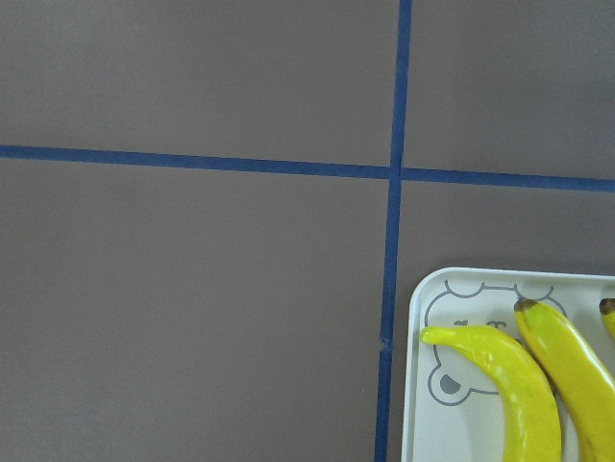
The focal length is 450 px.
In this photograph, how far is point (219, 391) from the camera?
35.5 cm

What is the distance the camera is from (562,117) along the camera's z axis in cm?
35.5

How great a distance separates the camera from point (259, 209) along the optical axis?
35.5cm

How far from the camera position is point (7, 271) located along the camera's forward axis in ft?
1.165

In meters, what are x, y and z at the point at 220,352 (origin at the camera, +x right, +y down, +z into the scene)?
(-0.070, 0.095, 0.355)

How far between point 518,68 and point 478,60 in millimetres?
33

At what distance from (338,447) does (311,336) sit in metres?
0.090

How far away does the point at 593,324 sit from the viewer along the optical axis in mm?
355

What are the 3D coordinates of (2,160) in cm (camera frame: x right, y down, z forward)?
(-24.4, -5.8, 35.5)

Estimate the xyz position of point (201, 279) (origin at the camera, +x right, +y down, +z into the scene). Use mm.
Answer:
(-85, 37, 355)

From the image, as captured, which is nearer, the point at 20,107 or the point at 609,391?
the point at 609,391

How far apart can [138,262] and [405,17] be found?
0.287 m

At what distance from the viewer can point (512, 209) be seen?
1.166ft

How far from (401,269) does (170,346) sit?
7.61 inches

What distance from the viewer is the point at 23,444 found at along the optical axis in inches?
13.97

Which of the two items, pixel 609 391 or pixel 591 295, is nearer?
pixel 609 391

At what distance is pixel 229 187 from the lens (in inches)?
13.99

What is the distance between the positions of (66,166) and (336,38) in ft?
0.778

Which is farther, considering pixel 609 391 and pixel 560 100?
pixel 560 100

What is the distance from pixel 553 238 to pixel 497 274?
5.4 cm

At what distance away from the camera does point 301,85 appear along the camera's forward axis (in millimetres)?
355
